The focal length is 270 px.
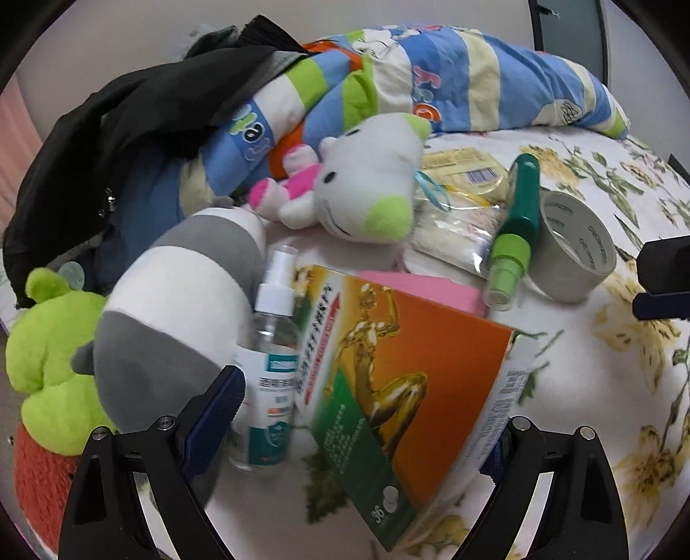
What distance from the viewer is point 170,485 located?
0.043m

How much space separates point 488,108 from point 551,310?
317 mm

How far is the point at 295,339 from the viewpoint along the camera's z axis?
151mm

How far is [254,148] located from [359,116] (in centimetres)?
13.9

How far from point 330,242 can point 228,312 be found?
13.5 centimetres

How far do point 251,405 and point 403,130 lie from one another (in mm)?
228

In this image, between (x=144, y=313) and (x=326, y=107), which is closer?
(x=144, y=313)

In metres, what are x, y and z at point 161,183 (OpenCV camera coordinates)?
(-0.224, -0.136, 0.251)

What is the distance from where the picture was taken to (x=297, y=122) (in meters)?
0.293

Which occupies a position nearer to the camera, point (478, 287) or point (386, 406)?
point (386, 406)

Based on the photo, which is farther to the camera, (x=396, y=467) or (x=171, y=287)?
(x=171, y=287)

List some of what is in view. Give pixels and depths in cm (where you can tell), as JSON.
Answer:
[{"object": "tape roll", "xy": [569, 254], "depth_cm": 12.3}, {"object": "striped pillow", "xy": [431, 82], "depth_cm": 26.5}, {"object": "clear spray bottle", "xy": [270, 366]}, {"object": "green bottle", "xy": [515, 233], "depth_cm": 14.0}]

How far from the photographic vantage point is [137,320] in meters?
0.105

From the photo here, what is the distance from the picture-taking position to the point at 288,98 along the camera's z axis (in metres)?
0.267

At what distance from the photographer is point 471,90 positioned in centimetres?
26.5

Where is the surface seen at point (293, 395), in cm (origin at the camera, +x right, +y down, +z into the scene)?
(-3.0, 6.1, 14.9)

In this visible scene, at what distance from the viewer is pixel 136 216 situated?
0.253 meters

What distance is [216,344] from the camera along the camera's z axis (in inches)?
5.07
